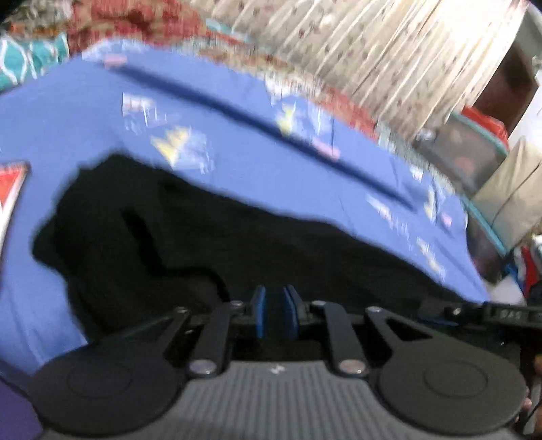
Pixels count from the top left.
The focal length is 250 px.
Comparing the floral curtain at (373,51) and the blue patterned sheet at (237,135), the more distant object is the floral curtain.
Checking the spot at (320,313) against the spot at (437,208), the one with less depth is the spot at (320,313).
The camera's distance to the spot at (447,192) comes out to 88.6 centimetres.
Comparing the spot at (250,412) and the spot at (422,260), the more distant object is the spot at (422,260).
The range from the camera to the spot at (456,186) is 102.7 centimetres.
